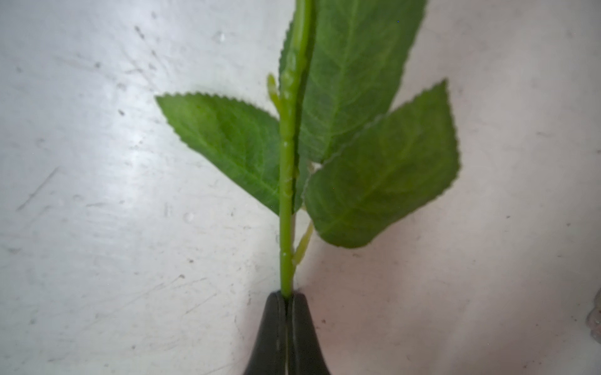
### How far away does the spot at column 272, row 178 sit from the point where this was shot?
7.6 centimeters

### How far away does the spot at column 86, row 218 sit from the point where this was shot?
7.5 centimeters

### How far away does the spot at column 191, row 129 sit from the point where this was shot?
6.7 centimeters

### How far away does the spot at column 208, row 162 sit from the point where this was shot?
7.5 centimeters

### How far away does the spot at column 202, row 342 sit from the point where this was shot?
10.2 centimeters

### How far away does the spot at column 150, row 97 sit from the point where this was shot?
6.6 centimeters

